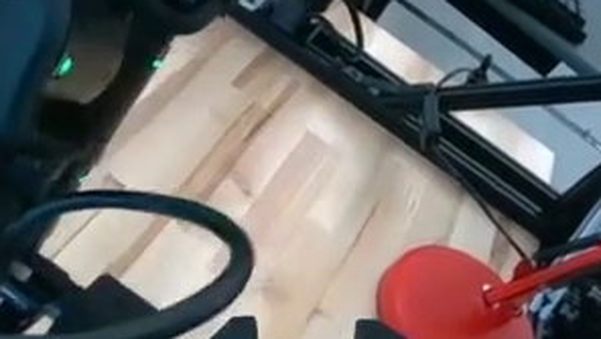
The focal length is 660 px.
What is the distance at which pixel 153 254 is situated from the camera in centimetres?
47.9

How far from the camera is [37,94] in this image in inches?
7.01

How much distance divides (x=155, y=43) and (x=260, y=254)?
30.4cm

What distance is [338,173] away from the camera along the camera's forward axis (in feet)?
2.109

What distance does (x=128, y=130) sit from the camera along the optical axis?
545 mm

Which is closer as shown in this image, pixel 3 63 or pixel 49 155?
pixel 3 63

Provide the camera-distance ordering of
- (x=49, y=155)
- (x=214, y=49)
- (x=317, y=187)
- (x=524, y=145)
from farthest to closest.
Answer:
(x=524, y=145) → (x=214, y=49) → (x=317, y=187) → (x=49, y=155)

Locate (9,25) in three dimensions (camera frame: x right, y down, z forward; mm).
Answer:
(-77, -38, 171)

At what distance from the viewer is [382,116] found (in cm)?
72.2

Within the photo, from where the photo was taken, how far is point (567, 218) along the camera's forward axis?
2.317 ft

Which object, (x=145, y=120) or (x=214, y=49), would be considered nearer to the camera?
(x=145, y=120)

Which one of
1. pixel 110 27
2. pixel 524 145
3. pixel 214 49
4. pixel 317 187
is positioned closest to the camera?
pixel 110 27

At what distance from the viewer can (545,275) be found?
524mm

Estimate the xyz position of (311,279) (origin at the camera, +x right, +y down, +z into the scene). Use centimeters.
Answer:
(0.8, 9.1, 54.0)

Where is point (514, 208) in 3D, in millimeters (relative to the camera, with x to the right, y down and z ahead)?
(231, 44, 734)

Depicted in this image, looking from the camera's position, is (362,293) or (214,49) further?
(214,49)

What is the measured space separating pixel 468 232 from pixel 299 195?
196mm

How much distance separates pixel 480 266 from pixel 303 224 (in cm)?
17.2

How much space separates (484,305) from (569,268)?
8.7 cm

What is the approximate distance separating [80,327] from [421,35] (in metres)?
0.859

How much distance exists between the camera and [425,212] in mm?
671

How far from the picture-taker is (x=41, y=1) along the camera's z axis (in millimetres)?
171

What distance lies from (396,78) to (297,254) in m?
0.289
